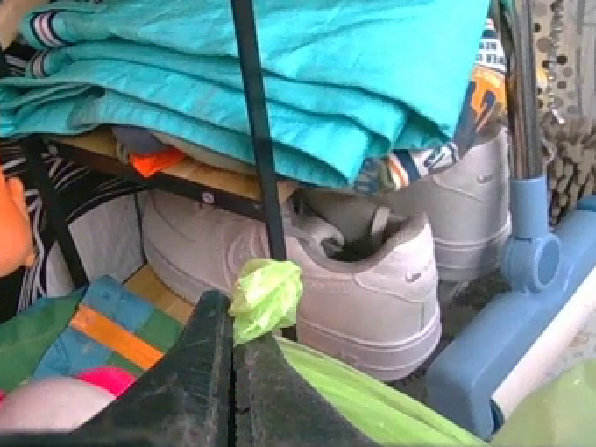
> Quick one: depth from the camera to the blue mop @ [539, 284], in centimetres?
47.4 centimetres.
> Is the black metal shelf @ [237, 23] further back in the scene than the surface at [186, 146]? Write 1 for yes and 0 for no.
0
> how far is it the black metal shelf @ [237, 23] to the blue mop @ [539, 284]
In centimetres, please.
29.2 centimetres.
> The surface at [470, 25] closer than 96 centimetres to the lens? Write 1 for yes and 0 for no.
1
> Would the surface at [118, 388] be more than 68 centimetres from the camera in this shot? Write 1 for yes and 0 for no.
0
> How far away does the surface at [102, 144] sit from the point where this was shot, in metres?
0.395 metres.
